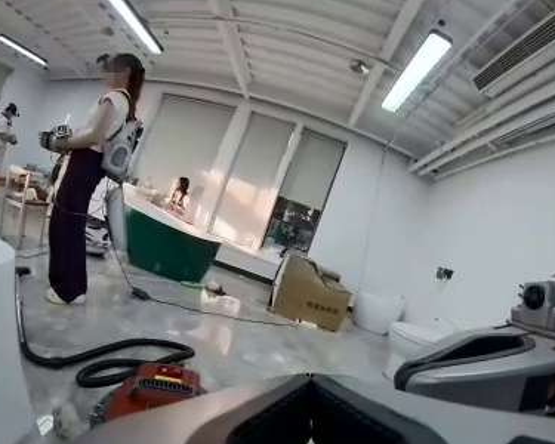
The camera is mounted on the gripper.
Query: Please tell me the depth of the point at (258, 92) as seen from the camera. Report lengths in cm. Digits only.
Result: 345.7
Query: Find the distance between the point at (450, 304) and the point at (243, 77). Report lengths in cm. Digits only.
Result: 407.1
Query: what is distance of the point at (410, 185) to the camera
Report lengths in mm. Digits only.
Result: 3368
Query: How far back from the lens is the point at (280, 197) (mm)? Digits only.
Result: 3724
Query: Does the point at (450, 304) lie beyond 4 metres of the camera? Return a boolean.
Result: false
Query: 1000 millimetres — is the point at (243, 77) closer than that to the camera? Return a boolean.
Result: false
